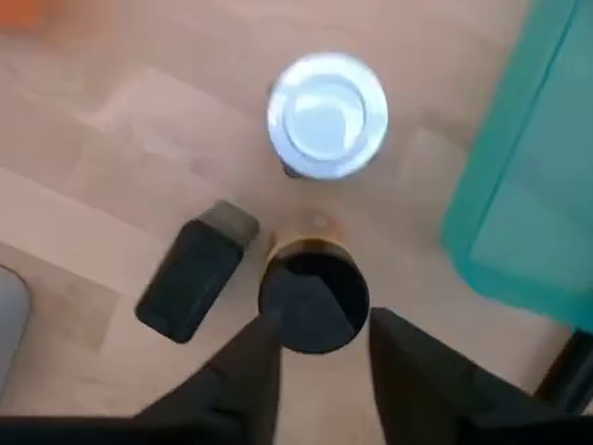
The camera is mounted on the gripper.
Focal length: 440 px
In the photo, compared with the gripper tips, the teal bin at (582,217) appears higher.
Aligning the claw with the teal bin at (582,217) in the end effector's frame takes 7 inches right and 1 inch down.
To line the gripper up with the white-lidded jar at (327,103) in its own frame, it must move 2 inches up.
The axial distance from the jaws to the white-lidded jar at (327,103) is 3 inches.
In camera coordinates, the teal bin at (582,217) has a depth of 11 inches.
